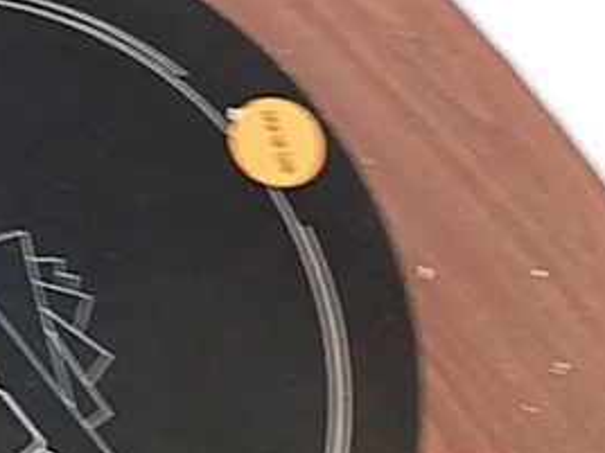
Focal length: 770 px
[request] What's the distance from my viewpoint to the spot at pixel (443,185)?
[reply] 17.5 inches
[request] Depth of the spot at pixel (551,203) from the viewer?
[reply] 18.9 inches
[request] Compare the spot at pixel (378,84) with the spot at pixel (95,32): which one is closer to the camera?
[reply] The spot at pixel (95,32)
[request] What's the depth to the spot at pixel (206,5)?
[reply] 16.0 inches
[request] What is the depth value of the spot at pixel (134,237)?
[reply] 14.1 inches
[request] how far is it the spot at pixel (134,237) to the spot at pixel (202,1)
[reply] 5.5 inches
